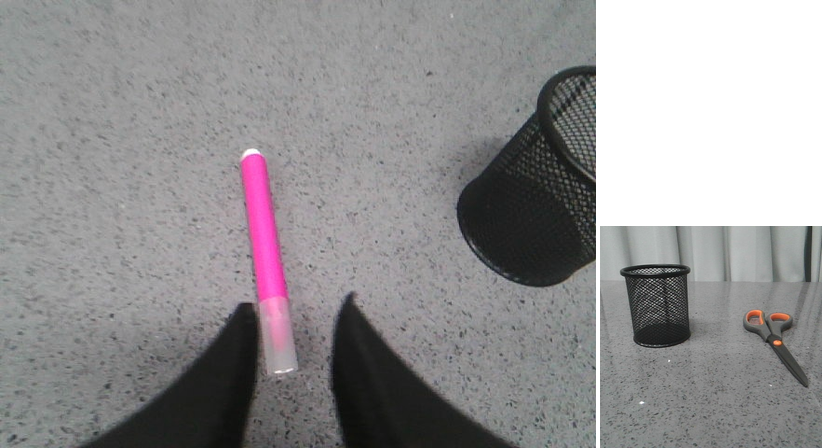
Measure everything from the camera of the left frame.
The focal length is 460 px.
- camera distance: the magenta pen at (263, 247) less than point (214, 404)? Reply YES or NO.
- NO
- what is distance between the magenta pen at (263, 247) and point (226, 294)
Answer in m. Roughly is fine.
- about 0.03 m
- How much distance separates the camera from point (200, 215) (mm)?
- about 269 mm
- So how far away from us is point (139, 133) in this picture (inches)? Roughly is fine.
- about 11 in
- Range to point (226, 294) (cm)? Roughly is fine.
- about 25 cm
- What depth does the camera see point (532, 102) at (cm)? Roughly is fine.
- about 37 cm
